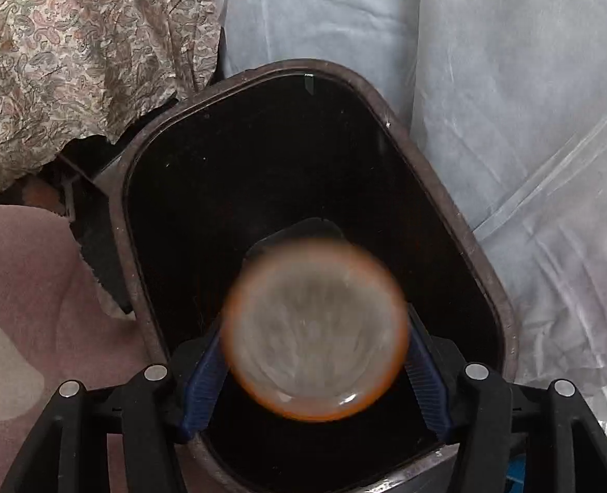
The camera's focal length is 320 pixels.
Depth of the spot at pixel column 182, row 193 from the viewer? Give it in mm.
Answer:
Approximately 272 mm
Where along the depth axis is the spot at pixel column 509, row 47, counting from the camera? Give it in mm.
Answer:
Approximately 110 mm
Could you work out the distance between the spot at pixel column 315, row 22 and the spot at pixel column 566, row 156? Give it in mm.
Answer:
Approximately 229 mm
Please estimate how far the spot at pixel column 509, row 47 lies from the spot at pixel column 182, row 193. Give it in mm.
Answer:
Approximately 272 mm
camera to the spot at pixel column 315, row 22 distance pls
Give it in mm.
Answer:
Approximately 230 mm
